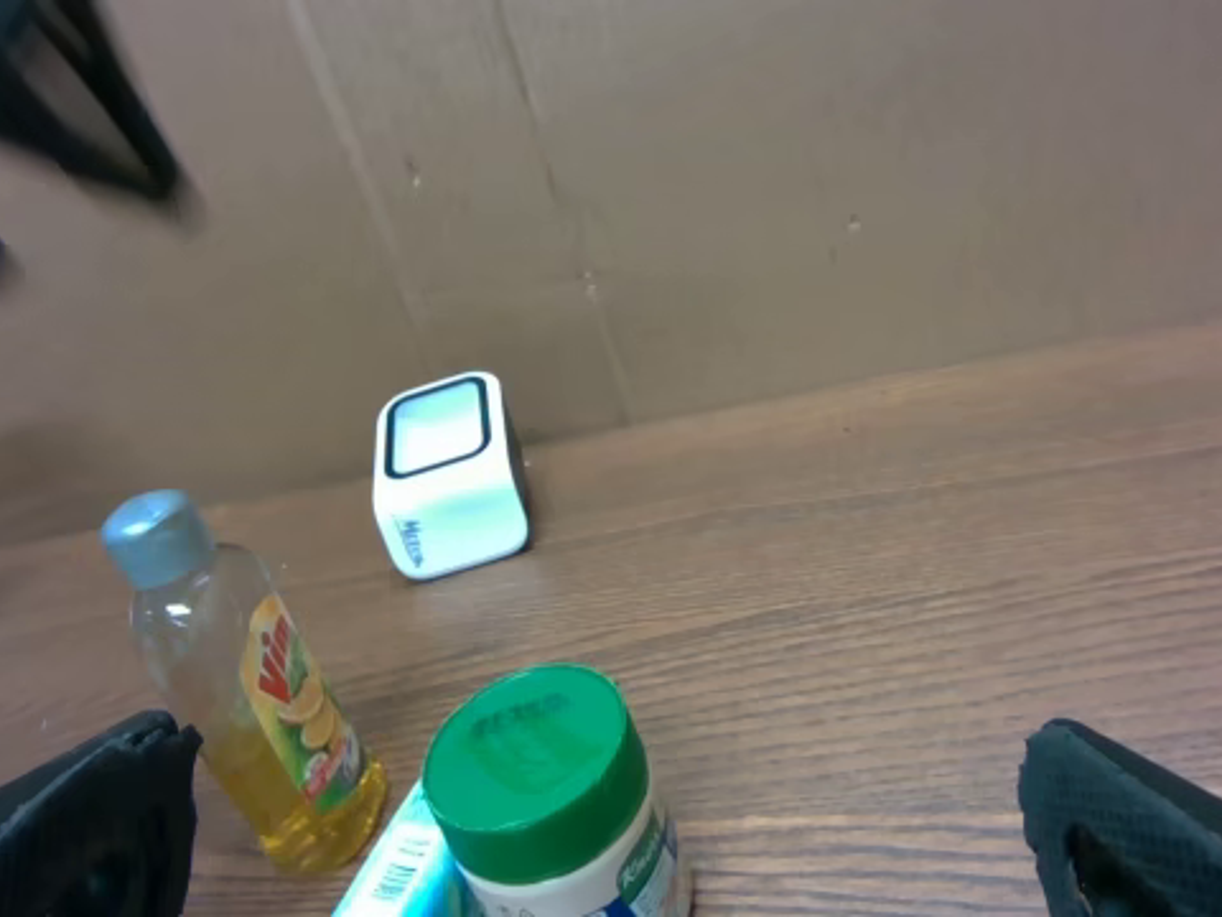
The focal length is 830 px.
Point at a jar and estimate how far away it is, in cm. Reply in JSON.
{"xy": [543, 801], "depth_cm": 22.9}
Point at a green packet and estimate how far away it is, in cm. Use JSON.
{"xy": [395, 877], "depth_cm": 26.2}
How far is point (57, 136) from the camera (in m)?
0.233
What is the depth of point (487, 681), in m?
0.420
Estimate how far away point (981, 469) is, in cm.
46.3
